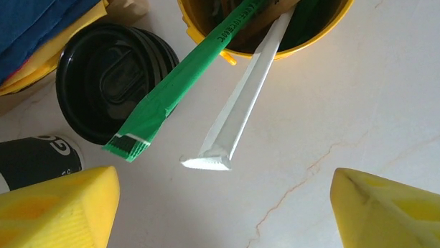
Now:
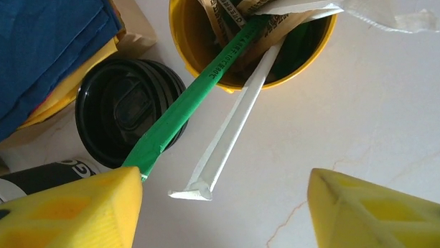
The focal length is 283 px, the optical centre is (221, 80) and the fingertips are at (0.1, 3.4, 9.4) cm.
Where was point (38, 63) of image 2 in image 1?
[14, 24]
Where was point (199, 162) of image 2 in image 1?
[210, 130]
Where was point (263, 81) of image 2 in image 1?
[277, 47]
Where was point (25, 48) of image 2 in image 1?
out of view
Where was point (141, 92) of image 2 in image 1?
[131, 62]
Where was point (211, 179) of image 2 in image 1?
[230, 146]
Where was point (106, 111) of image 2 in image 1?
[91, 82]
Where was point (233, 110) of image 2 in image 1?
[246, 74]
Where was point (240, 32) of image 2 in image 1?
out of view
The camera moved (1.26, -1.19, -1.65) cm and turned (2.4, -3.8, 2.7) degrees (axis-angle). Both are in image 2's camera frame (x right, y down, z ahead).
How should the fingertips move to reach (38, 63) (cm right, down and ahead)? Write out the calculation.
Match in image 1: (14, 24)
Lens distortion: small
Without the rotation = (14, 24) rotated by (-2.4, 3.8, -2.7) degrees = (41, 47)
Shift in y = 47 - 63 = -16 px
Pixels from centre = 47 - 80 = -33 px
Depth = (focal length × move down - pixels from centre × move ahead) / shift = (283 × (-1.19) - (-33) × (-1.65)) / (-16) = (-336.77 - 54.45) / (-16) = -391.22 / (-16) = 24.5 cm
Right of the camera = (x - centre x) × depth / focal length = (38 - 221) × 24.5 / 283 = -15.8 cm
Down from the camera = (y - centre y) × depth / focal length = (63 - 80) × 24.5 / 283 = -1.5 cm
Offset = (right, down, depth) - fingertips = (-15.8, -1.5, 24.5) - (0.1, 3.4, 9.4) = (-15.9, -4.9, 15.1) cm
If I closed now, would that point be between the fingertips? no
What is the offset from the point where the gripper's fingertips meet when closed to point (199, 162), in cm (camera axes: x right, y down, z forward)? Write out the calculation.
Match in image 1: (210, 130)
Lens distortion: small
Without the rotation = (210, 130) rotated by (-2.4, 3.8, -2.7) degrees = (231, 142)
Shift in x = 231 - 199 = 32 px
Pixels from centre = 231 - 221 = 10 px
Depth = (focal length × move right - pixels from centre × move ahead) / shift = (283 × 1.26 - 10 × (-1.65)) / 32 = (356.58 - (-16.5)) / 32 = 373.08 / 32 = 11.7 cm
Right of the camera = (x - centre x) × depth / focal length = (199 - 221) × 11.7 / 283 = -0.9 cm
Down from the camera = (y - centre y) × depth / focal length = (162 - 80) × 11.7 / 283 = 3.4 cm
Offset = (right, down, depth) - fingertips = (-0.9, 3.4, 11.7) - (0.1, 3.4, 9.4) = (-1.0, 0.0, 2.3) cm
If I closed now, would that point be between the fingertips? no
